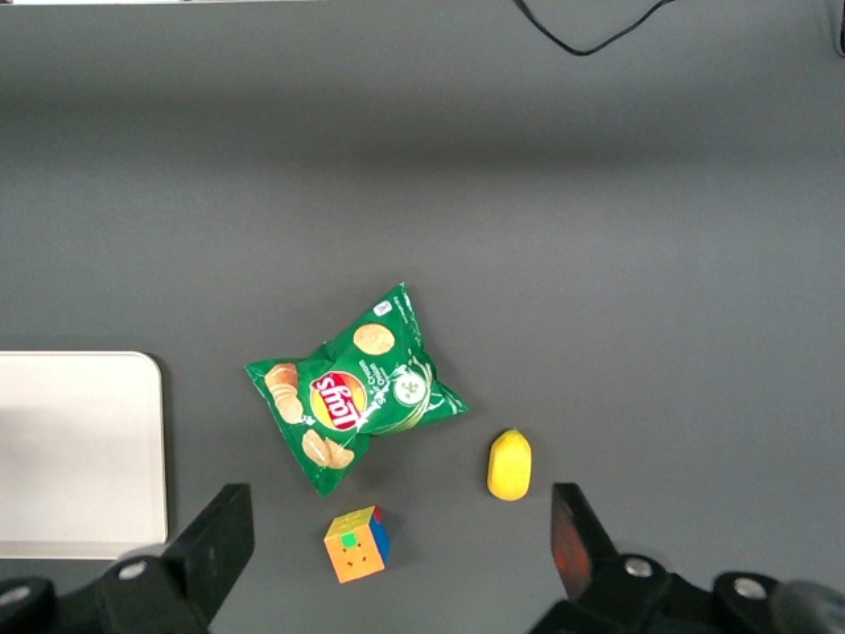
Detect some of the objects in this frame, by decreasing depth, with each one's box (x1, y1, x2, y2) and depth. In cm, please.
yellow block: [487, 429, 532, 501], 57.8 cm
colorful puzzle cube: [323, 506, 389, 582], 56.8 cm
green snack bag: [246, 283, 469, 495], 55.7 cm

